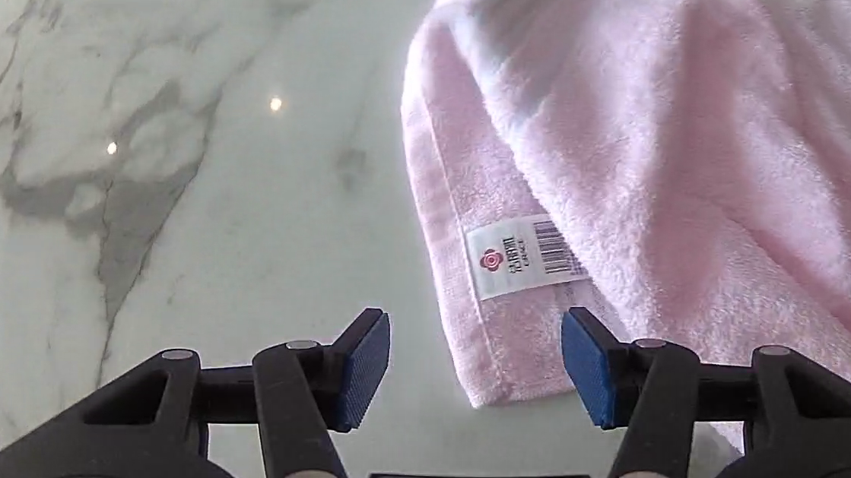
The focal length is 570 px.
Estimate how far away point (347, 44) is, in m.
0.27
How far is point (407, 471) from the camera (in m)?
0.20
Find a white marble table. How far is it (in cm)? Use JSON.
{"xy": [201, 45], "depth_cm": 27.1}
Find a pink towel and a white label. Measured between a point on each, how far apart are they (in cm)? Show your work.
Pink towel: pixel (732, 152), depth ≈ 22.5 cm
White label: pixel (518, 257), depth ≈ 22.7 cm
Offset across the image ≈ 10.1 cm
Depth offset = 22.7 − 22.5 = 0.2 cm
Distance = √(offset across the image² + depth offset²) = √(10.1² + 0.2²) = 10.1 cm
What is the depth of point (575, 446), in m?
0.20
